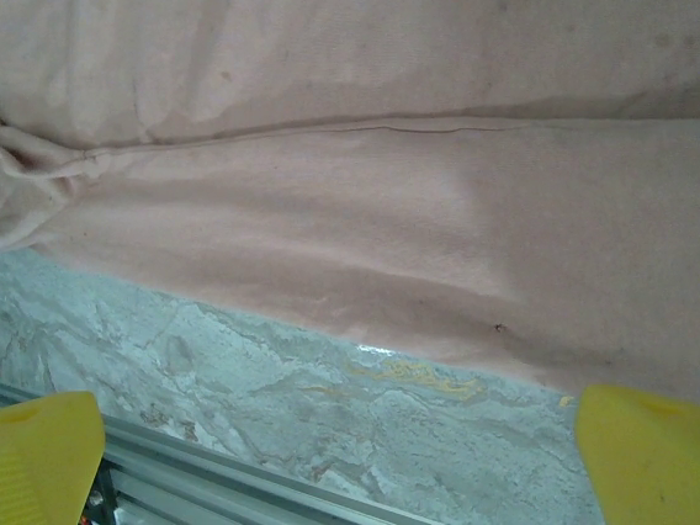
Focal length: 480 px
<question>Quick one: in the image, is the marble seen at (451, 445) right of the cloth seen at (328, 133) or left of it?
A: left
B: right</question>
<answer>B</answer>
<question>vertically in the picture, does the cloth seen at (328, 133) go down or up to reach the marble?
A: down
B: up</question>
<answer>A</answer>
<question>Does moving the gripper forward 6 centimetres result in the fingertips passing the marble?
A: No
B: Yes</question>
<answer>A</answer>
